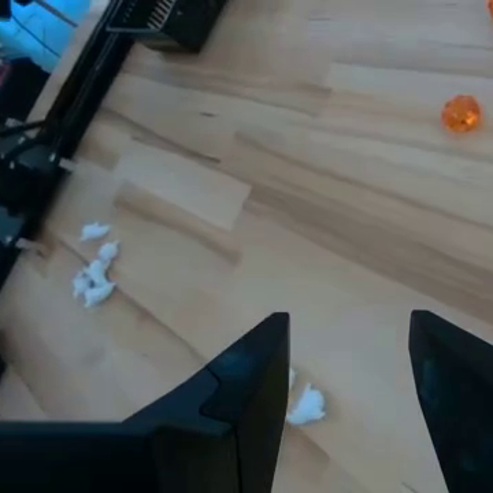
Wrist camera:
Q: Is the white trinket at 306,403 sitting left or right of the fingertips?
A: left
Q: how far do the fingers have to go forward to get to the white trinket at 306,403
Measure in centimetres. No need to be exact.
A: 12 cm
